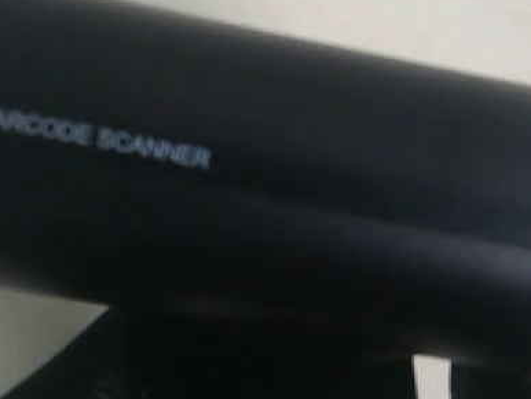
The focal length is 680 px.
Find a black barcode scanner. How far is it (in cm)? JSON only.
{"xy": [73, 145], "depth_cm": 7.3}
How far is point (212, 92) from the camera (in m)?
0.076
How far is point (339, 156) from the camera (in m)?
0.076
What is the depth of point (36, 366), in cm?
17.5
